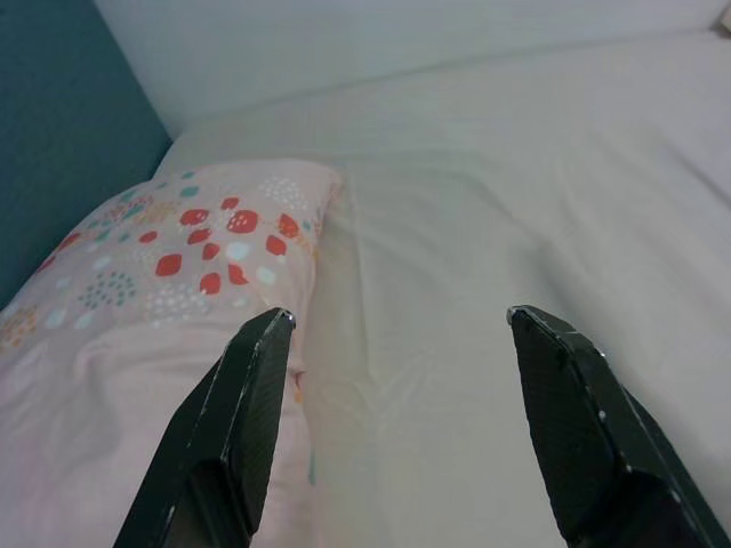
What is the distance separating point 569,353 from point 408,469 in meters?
0.359

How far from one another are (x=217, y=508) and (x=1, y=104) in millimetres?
687

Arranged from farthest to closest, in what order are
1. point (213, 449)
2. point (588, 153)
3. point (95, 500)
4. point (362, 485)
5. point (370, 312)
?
point (588, 153), point (370, 312), point (362, 485), point (95, 500), point (213, 449)

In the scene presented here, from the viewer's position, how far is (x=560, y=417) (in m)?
0.085

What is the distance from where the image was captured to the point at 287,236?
530 mm

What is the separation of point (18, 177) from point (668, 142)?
0.823 meters

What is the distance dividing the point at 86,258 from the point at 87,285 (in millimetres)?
53

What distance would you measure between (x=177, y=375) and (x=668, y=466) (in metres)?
0.380

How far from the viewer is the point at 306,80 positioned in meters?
0.904

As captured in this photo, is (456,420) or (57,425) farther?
(456,420)

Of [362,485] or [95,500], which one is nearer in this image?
[95,500]

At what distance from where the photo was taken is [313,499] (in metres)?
0.387

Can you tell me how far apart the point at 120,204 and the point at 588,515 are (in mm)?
660

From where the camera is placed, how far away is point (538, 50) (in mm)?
873

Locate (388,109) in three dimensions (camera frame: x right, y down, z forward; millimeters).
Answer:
(28, -293, 824)

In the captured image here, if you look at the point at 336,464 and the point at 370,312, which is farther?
the point at 370,312

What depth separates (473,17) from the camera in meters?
0.835

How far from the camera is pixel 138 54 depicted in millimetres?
857

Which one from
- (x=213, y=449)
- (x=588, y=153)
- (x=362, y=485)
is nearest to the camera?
(x=213, y=449)

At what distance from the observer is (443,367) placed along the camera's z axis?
18.36 inches

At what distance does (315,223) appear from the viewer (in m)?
0.598

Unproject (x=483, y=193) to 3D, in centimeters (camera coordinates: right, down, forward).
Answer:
(14.8, -10.9, 62.7)

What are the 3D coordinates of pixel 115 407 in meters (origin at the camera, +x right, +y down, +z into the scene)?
(-0.200, 0.103, 0.364)
